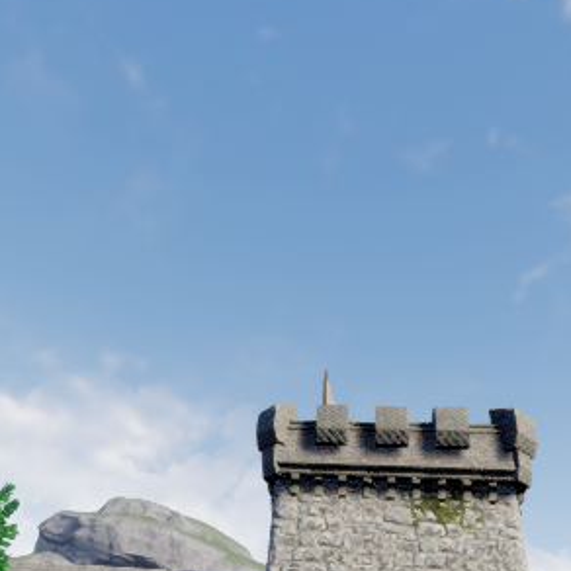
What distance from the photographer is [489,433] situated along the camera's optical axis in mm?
26165

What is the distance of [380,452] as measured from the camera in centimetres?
2607

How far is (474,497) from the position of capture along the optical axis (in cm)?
2480

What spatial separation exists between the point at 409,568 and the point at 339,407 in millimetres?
7200

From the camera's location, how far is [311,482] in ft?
85.0

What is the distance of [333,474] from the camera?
25663mm

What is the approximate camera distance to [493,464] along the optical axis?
82.8 feet

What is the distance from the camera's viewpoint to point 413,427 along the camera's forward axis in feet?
88.1

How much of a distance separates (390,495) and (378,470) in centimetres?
115

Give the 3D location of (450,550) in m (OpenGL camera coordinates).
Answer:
(6.38, -10.44, -23.39)

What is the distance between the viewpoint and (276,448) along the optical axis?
87.2 feet

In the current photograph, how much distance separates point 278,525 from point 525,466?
10318 mm

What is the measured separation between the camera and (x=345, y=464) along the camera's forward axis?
25.8m

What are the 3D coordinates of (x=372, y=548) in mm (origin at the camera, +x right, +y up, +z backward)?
(3416, -10538, -23708)

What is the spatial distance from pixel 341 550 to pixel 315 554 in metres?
1.01

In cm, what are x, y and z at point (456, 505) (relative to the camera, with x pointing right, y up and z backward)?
(689, -910, -2463)
